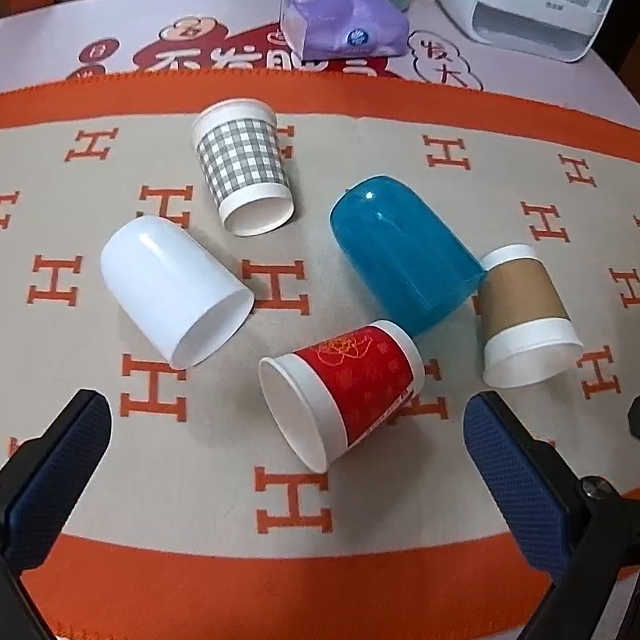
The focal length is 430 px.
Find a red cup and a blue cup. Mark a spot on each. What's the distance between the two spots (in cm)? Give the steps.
Red cup: at (332, 391), depth ≈ 20.5 cm
Blue cup: at (405, 253), depth ≈ 25.8 cm
Offset across the image ≈ 8.8 cm
Depth offset = 25.8 - 20.5 = 5.3 cm
Distance = √(offset across the image² + depth offset²) = √(8.8² + 5.3²) = 10.3 cm
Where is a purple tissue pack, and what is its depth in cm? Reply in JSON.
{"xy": [343, 22], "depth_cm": 41.8}
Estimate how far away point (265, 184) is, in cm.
28.3
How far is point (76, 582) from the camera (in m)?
0.196
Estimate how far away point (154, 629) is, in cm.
18.6
